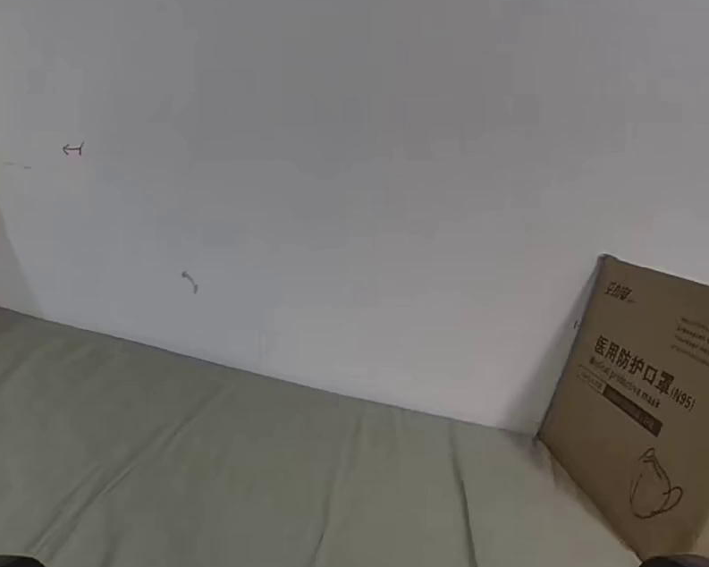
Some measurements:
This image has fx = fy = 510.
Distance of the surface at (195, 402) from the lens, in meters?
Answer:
The camera is 0.873 m from the surface at (195, 402).
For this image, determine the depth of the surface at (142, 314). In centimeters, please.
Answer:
I'd say 107.4 cm.
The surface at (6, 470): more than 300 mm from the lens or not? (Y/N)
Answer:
Y
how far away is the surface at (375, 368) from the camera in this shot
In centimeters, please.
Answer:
Approximately 115.8 cm.
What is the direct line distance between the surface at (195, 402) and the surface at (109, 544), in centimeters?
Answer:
It comes to 41.8 cm.
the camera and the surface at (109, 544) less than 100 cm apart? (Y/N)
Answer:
Y
